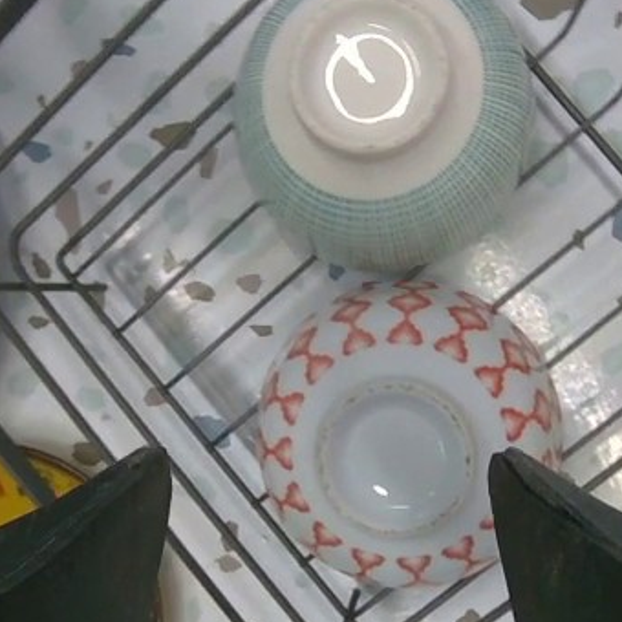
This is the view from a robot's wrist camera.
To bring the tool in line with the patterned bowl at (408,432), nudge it right.
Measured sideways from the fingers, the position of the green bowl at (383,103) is 1.6 centimetres right.
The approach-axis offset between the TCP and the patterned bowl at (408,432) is 4.9 centimetres.
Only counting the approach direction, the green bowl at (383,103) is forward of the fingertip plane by 12.1 centimetres.
